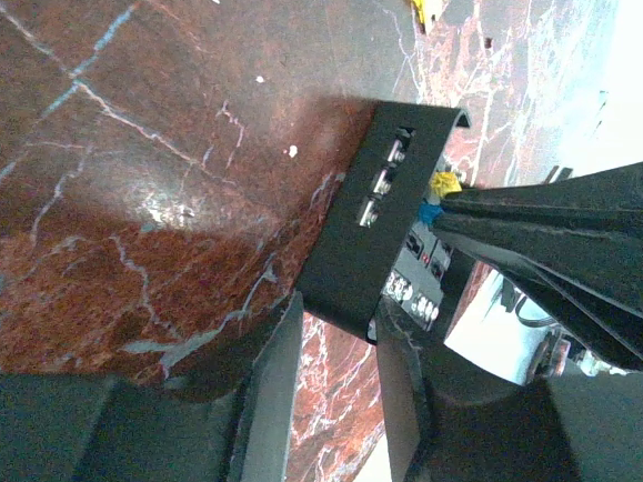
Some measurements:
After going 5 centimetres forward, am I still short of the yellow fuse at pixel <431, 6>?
yes
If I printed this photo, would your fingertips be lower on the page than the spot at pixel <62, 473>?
no
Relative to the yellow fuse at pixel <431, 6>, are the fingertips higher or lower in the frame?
lower
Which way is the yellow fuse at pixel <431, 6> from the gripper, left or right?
right
